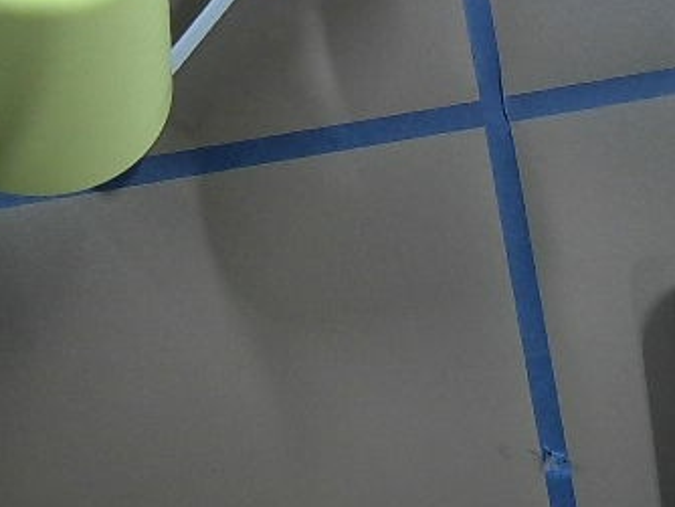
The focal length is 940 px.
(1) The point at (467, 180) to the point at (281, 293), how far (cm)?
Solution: approx 8.1 centimetres
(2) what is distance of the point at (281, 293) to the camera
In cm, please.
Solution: Roughly 35.4 centimetres from the viewpoint.
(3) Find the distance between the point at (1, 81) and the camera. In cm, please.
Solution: Approximately 22.3 centimetres.
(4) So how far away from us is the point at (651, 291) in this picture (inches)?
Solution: Roughly 13.4 inches from the viewpoint.
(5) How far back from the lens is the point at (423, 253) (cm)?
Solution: Estimated at 34.9 centimetres.
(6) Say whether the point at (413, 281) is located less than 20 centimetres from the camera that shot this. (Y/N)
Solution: N
